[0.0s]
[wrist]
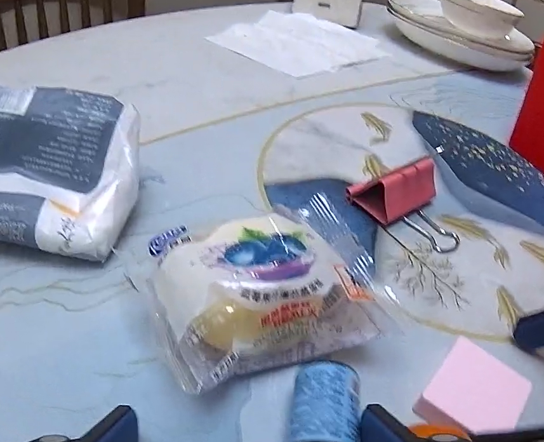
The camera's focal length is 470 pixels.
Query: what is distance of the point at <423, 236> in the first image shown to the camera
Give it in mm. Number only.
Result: 265
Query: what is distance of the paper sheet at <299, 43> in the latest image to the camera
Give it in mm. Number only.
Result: 502
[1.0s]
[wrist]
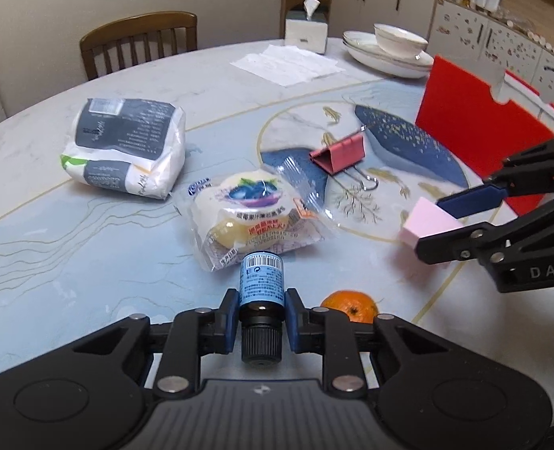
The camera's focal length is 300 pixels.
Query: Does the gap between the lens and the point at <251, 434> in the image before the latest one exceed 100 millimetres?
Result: Yes.
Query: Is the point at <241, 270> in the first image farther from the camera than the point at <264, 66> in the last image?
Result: No.
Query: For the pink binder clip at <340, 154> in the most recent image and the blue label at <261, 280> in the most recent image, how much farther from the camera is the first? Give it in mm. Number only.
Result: 124
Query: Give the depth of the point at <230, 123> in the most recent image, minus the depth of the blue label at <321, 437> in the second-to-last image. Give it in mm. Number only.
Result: 192
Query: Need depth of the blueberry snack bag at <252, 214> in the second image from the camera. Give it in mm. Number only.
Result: 181
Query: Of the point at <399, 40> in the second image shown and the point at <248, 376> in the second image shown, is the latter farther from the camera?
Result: No.
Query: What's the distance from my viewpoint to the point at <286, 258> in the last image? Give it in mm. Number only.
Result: 212
